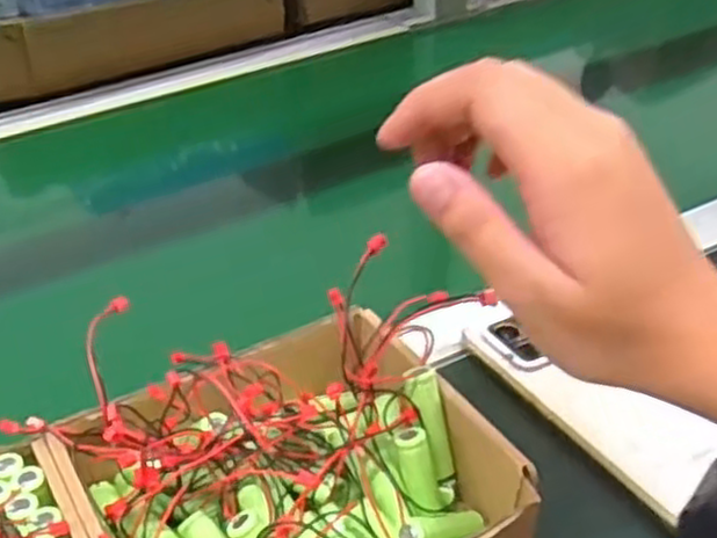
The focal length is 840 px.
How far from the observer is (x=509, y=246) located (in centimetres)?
26.6

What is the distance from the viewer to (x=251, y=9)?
858 mm

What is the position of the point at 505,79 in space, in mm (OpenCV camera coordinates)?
(43, -54, 268)

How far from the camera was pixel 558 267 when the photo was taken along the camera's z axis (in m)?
0.263

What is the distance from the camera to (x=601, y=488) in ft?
1.273

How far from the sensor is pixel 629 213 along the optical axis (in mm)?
262

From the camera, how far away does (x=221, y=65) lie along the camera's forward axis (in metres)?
0.887

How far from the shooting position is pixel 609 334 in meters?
0.264

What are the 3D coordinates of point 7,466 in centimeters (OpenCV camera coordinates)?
(-14.9, 8.4, 33.9)

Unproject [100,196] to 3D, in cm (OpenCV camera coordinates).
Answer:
(-26.6, -7.0, 87.3)

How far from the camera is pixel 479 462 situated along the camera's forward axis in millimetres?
350

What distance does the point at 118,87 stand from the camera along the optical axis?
0.856m
